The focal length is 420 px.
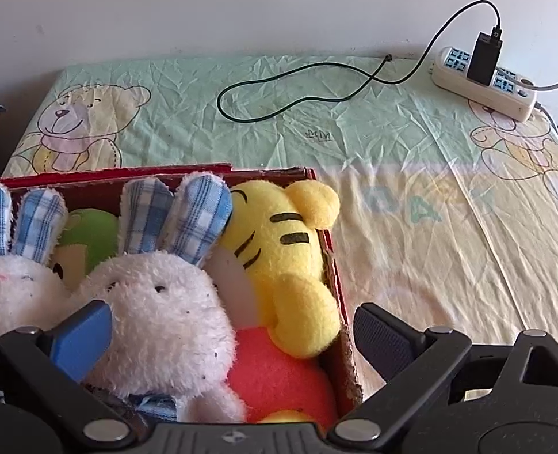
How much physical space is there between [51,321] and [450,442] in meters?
0.185

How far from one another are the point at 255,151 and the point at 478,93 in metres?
0.349

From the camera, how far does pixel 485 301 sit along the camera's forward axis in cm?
36.9

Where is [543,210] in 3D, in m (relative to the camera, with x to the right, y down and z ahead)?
(0.319, -0.015, 0.447)

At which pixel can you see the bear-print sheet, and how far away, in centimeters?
(436, 185), 46.4 centimeters

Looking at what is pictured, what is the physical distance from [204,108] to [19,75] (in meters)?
0.358

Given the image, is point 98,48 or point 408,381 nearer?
point 408,381

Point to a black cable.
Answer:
(321,93)

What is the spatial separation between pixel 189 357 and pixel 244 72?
49.9 cm

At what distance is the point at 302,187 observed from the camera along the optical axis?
23.9 centimetres

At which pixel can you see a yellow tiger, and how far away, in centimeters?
(281, 254), 21.3 centimeters

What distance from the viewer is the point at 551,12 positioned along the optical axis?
1.892ft

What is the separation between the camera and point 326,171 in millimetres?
466

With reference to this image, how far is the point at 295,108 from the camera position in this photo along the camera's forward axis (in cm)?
53.9

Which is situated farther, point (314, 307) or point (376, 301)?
point (376, 301)

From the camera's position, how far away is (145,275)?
187 millimetres

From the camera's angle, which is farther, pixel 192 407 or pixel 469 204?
pixel 469 204

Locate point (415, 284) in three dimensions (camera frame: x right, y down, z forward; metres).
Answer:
(0.125, 0.053, 0.378)

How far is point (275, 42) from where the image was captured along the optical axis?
0.614 meters

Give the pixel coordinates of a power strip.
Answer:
(482,91)

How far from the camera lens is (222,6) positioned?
56.0cm
